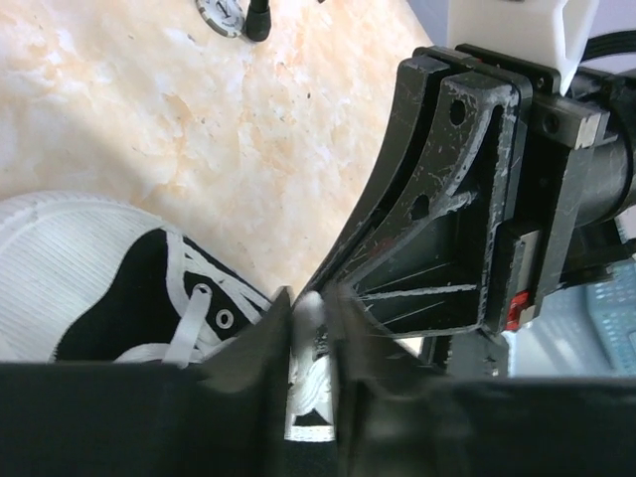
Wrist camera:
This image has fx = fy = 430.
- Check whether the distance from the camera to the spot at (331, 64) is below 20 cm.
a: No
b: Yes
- a
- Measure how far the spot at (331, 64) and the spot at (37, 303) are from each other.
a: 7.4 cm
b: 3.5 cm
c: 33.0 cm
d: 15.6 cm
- c
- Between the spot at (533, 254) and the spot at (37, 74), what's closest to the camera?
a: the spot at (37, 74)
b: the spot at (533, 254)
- b
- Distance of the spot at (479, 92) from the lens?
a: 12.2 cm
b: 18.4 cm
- a
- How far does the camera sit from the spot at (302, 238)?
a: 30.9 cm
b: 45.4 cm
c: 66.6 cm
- a
